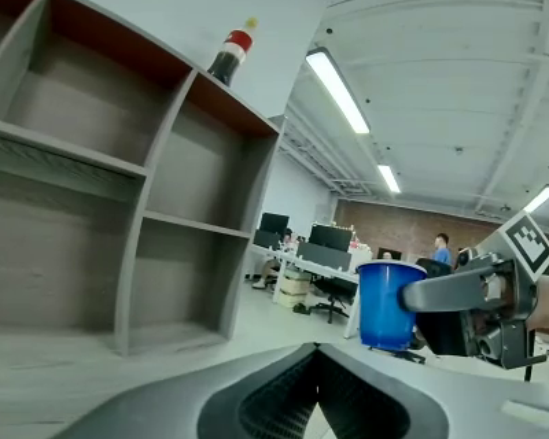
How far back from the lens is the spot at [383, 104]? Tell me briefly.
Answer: Approximately 223.9 cm.
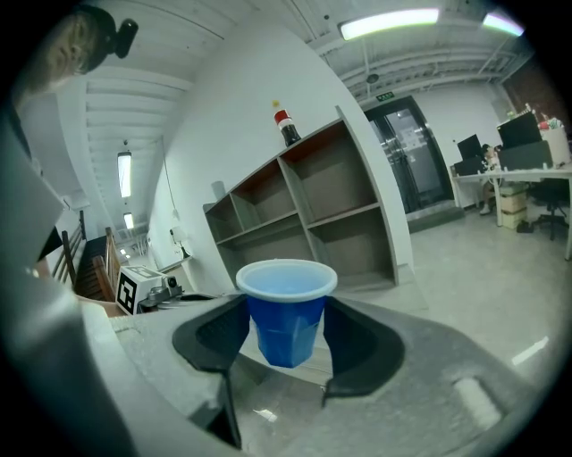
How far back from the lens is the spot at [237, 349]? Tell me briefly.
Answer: Approximately 6.8 cm.
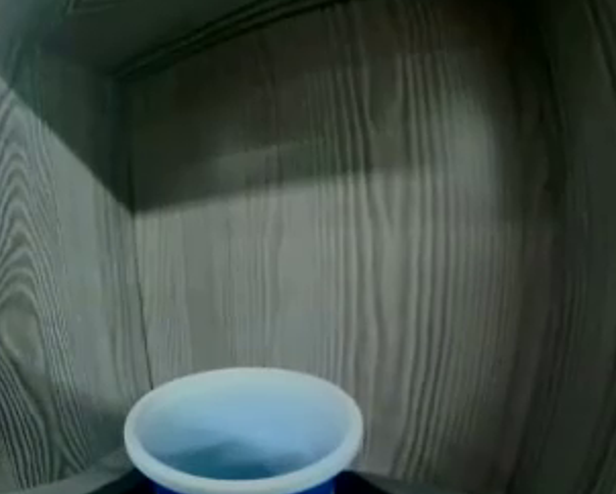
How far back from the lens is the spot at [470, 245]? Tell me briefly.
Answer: Approximately 13.4 cm.
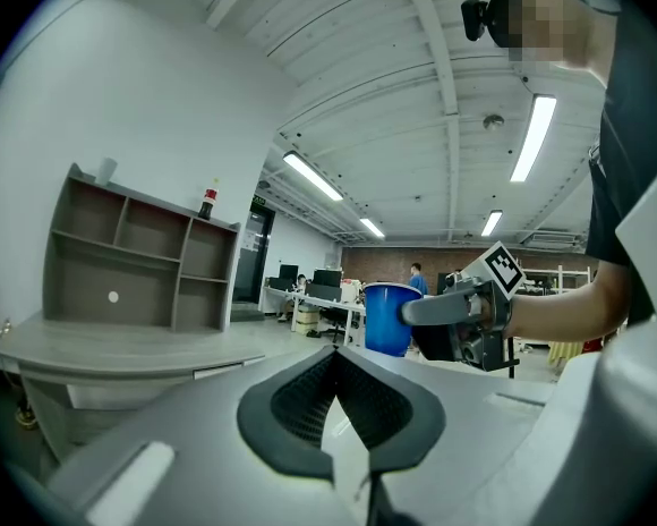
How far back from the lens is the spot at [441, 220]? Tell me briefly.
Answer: Approximately 358.2 cm.
